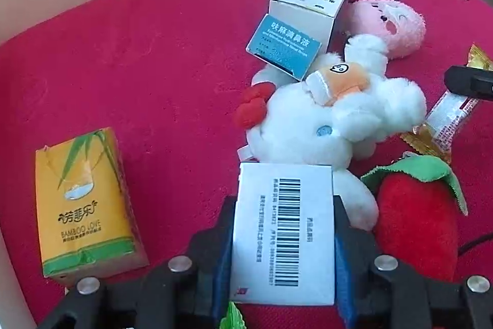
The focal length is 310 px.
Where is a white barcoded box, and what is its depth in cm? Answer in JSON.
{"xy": [284, 238], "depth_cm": 9.4}
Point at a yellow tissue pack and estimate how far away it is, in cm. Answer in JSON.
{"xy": [85, 202], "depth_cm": 12.5}
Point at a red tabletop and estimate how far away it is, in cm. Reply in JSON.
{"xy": [123, 83], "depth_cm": 21.6}
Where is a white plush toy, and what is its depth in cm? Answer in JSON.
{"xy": [337, 123], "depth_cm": 15.0}
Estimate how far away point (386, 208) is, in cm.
13.7
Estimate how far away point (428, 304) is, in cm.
6.0
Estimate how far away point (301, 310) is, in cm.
13.3
